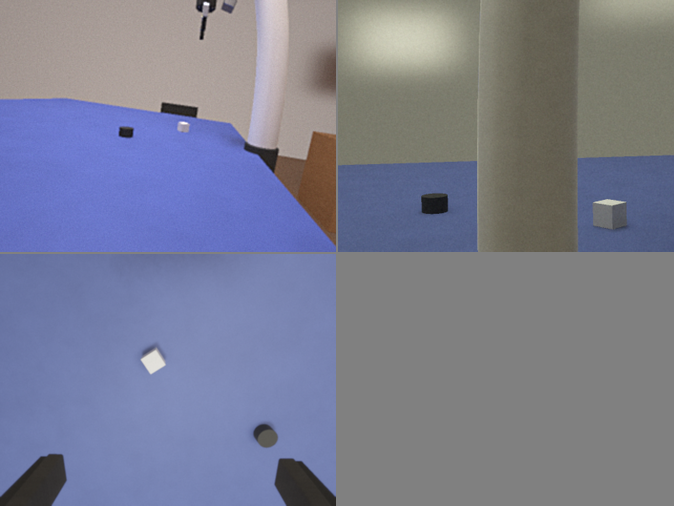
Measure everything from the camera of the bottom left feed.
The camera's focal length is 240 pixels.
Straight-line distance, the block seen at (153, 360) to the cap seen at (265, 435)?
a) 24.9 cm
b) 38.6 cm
a)

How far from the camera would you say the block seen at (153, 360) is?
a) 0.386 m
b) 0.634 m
a)

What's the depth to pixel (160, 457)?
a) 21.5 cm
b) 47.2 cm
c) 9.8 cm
b)

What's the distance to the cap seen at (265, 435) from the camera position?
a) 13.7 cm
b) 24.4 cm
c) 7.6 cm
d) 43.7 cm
d)

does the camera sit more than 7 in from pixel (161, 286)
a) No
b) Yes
b)

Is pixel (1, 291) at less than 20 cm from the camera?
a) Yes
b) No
b)

